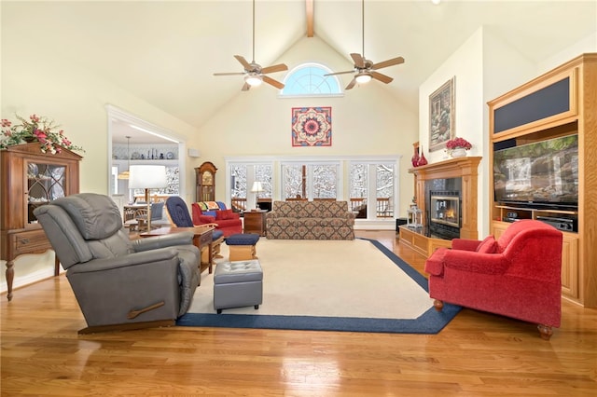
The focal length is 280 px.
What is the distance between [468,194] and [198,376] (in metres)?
4.35

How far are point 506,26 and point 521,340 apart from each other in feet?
13.6

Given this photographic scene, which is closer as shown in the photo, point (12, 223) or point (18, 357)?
point (18, 357)

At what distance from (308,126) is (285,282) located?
639cm

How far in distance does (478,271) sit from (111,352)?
2924 millimetres

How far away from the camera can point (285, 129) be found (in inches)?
356

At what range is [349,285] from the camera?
11.4 ft

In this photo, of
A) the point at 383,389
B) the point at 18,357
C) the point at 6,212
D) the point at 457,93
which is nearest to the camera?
the point at 383,389

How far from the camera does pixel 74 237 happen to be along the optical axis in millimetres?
2178

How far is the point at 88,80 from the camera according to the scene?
457cm

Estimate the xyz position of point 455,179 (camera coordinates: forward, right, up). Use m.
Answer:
(4.83, 2.67, 0.32)

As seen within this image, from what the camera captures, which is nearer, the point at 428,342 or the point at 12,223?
the point at 428,342

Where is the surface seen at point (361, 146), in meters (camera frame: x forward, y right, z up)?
(8.91, 1.98, 1.62)

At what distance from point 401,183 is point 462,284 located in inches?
265

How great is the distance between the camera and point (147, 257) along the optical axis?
2244 millimetres

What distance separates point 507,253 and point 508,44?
11.9 feet

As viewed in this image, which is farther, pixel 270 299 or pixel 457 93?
pixel 457 93

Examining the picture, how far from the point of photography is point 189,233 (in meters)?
3.27

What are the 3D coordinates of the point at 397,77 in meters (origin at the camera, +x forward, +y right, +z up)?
(7.06, 2.47, 3.00)

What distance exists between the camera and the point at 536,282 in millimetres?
2221

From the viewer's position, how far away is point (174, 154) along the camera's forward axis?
10.7 meters

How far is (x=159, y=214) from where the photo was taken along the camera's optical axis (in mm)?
7570

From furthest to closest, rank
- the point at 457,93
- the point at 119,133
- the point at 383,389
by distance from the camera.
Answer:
the point at 119,133 > the point at 457,93 > the point at 383,389
